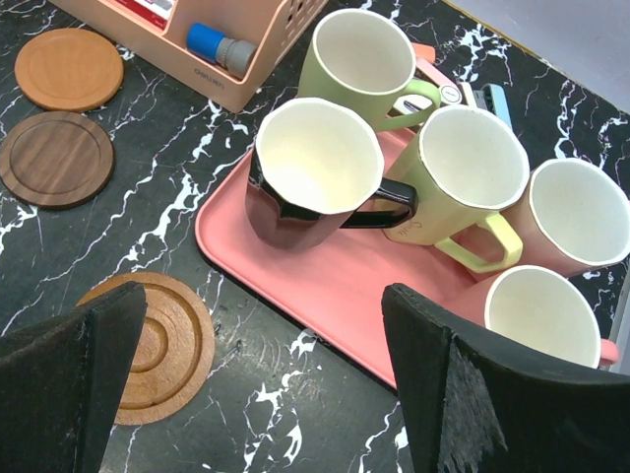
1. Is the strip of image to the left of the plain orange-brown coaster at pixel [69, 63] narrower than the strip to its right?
yes
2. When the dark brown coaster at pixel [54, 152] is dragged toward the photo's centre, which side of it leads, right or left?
right
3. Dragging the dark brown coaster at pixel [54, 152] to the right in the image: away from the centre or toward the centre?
toward the centre
